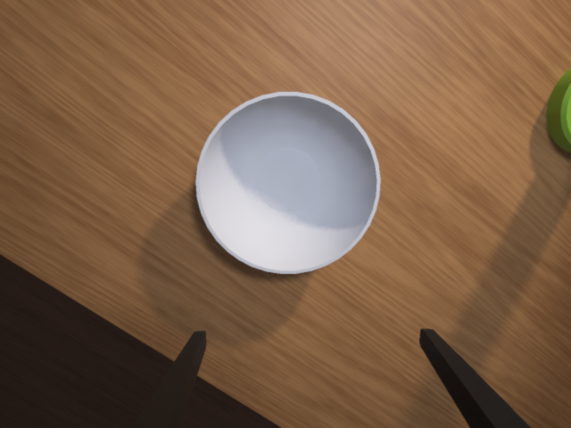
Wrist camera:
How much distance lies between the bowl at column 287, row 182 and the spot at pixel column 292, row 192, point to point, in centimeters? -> 1.1 centimetres
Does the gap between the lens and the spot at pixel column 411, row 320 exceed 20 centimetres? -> Yes
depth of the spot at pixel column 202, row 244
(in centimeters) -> 35.0 centimetres
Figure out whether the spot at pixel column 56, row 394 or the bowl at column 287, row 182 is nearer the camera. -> The bowl at column 287, row 182
